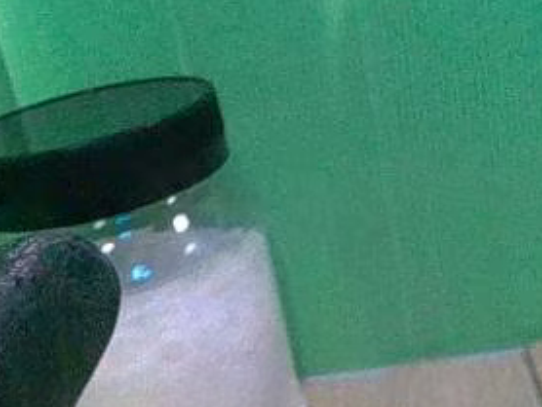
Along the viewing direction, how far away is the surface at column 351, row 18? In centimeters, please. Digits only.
32.0
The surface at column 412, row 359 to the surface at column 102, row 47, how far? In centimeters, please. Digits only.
19.8
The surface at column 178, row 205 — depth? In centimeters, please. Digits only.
26.1
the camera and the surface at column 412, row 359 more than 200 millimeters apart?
Yes.
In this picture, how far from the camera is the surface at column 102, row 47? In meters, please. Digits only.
0.337
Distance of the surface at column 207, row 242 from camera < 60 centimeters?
Yes.
